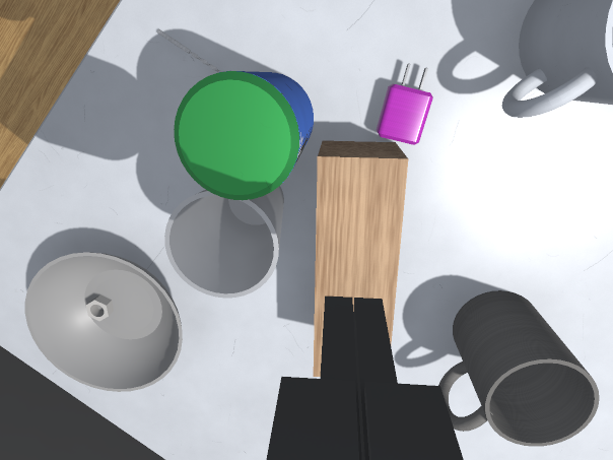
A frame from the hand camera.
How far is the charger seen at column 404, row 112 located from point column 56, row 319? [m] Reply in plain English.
My estimate is 0.348 m.
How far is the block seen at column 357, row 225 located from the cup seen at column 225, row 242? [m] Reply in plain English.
My estimate is 0.103 m.
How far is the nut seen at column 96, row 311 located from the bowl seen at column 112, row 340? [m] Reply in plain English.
My estimate is 0.033 m.
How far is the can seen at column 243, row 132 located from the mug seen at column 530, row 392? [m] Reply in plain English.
My estimate is 0.307 m.
